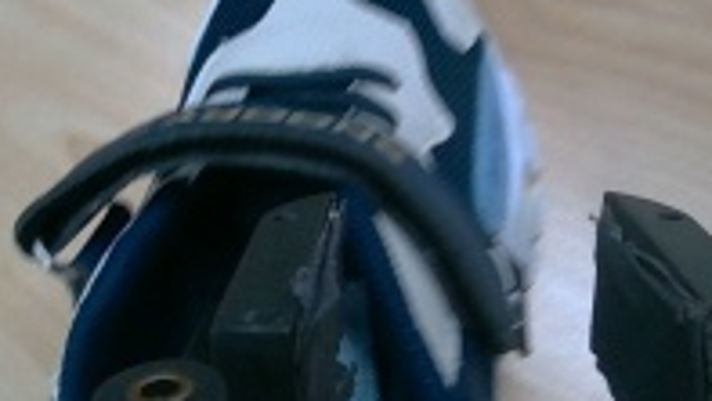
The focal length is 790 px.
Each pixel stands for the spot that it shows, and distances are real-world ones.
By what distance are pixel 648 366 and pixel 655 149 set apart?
144mm

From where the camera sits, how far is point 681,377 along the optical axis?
0.243ft

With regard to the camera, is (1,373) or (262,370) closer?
(262,370)

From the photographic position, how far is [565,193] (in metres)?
0.21

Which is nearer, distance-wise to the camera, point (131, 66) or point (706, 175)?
point (706, 175)

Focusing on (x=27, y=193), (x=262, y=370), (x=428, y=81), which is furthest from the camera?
(x=27, y=193)

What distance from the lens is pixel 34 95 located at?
0.866 ft

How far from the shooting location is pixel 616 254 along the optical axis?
0.09m

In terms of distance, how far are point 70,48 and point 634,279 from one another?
0.23 meters

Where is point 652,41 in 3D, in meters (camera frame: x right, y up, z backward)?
(0.087, 0.047, -0.227)

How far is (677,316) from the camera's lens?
75 millimetres

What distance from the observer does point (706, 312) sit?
7.2 cm

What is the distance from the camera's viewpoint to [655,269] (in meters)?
0.08

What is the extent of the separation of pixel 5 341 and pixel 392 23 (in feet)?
0.47

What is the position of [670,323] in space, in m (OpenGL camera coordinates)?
(0.031, -0.012, -0.076)

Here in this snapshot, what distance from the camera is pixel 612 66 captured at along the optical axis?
0.740ft

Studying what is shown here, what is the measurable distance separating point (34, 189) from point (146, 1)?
0.07m

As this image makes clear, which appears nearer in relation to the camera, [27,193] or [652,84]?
[652,84]

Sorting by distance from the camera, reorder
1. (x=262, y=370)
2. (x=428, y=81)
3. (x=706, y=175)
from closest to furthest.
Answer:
(x=262, y=370), (x=428, y=81), (x=706, y=175)

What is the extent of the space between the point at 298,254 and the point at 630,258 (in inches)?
1.47

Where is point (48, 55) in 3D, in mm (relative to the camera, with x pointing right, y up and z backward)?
(-102, 48, -269)

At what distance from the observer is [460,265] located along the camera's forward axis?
0.13 m
